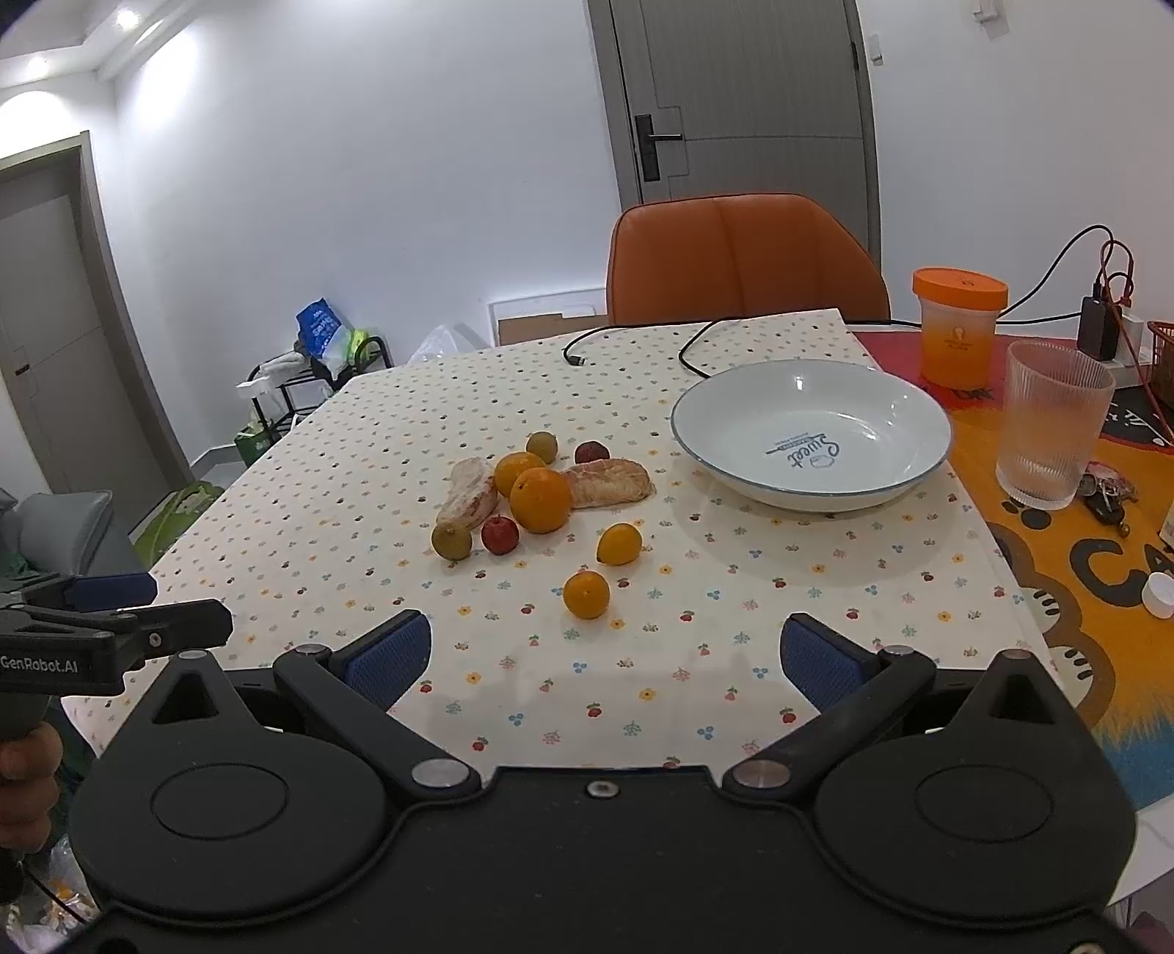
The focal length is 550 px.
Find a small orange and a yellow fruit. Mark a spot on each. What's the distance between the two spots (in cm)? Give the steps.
Small orange: at (540, 498), depth ≈ 33.9 cm
Yellow fruit: at (585, 594), depth ≈ 27.9 cm
Difference across the image ≈ 5.6 cm
Depth difference = 33.9 − 27.9 = 6.0 cm
Distance = √(difference across the image² + depth difference²) = √(5.6² + 6.0²) = 8.2 cm
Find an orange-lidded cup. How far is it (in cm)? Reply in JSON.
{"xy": [960, 303], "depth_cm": 39.6}
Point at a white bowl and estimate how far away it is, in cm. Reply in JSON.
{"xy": [800, 435], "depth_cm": 40.1}
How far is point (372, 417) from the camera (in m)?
0.591
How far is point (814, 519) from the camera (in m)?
0.324
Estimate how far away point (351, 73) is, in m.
1.386
